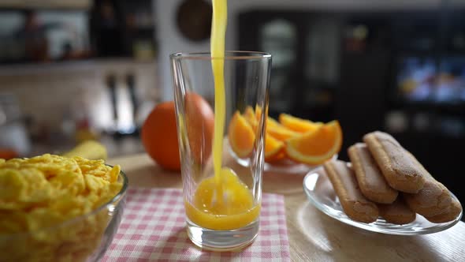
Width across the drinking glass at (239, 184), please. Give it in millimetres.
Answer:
66
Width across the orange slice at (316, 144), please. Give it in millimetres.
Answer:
36
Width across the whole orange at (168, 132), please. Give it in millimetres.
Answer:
83
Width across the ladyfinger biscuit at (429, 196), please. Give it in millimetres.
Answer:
33
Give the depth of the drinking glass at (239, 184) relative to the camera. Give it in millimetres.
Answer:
397
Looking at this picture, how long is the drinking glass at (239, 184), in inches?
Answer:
6.0
